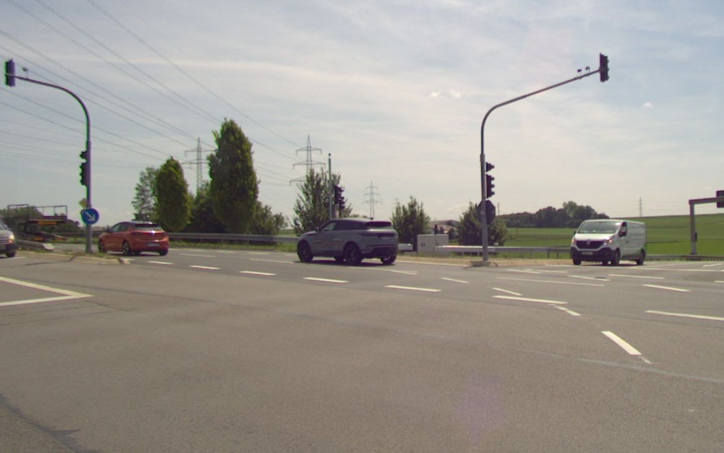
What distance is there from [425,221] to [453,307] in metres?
49.3

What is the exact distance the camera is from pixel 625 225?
2532 cm

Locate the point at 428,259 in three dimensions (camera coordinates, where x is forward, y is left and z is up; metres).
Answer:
(25.48, -2.76, -1.29)

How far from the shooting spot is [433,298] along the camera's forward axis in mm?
11779

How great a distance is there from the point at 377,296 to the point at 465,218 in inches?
1650

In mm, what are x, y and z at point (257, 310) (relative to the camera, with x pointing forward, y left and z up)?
(10634, 1673, -1340)

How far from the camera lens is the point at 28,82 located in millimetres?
22915

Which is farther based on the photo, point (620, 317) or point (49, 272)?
point (49, 272)

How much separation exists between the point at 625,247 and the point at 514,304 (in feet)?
55.0

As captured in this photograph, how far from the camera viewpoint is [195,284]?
1553cm

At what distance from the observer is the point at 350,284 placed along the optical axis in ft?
49.9

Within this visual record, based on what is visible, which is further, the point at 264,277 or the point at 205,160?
the point at 205,160

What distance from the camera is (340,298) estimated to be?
478 inches

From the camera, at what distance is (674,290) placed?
13320mm

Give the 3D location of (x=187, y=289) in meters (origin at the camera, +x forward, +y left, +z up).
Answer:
(14.36, 3.76, -1.33)

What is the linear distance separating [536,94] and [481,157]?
9.94 ft

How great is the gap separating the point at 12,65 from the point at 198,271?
32.4ft

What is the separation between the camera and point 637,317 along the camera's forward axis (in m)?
9.02

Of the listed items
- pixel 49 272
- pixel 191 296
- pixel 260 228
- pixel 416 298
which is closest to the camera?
pixel 416 298

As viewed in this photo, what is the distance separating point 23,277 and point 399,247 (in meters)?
10.6

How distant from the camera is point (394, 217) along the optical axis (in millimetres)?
59165

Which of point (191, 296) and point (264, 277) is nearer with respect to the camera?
point (191, 296)

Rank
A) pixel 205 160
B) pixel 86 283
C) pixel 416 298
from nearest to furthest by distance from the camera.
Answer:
pixel 416 298
pixel 86 283
pixel 205 160
